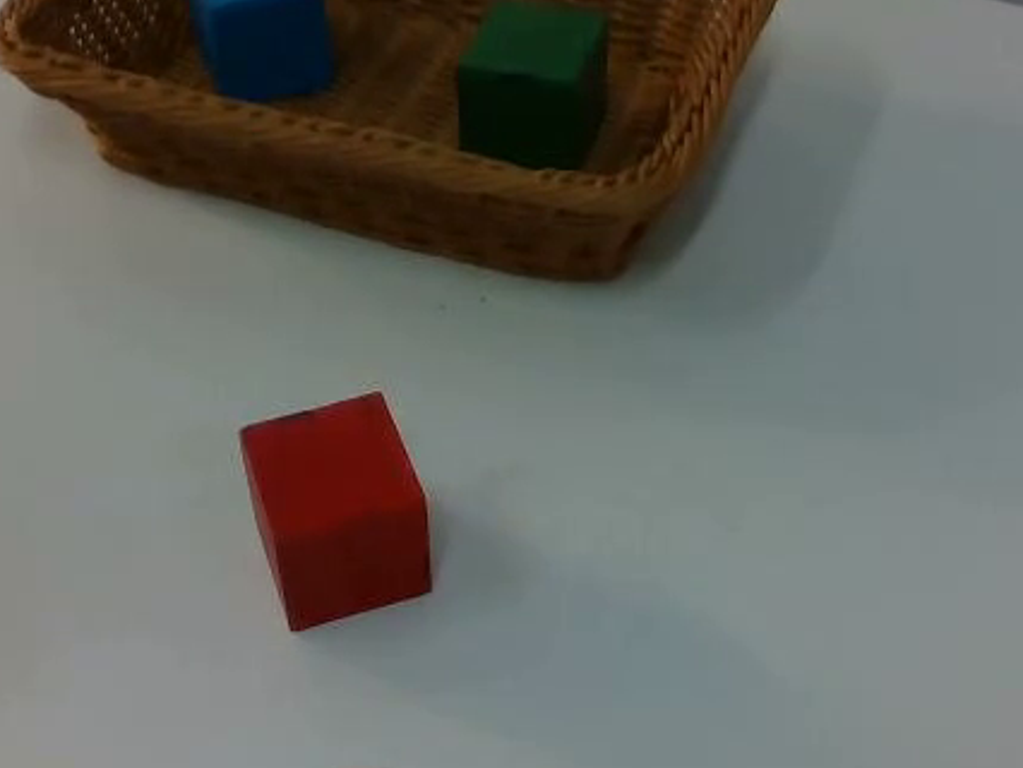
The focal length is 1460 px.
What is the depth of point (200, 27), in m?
0.632
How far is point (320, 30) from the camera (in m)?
0.628
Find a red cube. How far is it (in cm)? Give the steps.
Position in the image: (334, 507)
Opposite edges: (312, 408), (369, 608)
Size in pixels = sqrt((369 - 312)**2 + (608 - 408)**2) = 208 px
Actual size ~ 6.7 cm
Distance = focal length * actual size / size in pixels = 1460 * 6.7 / 208 = 47.0 cm
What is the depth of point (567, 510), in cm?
50.2
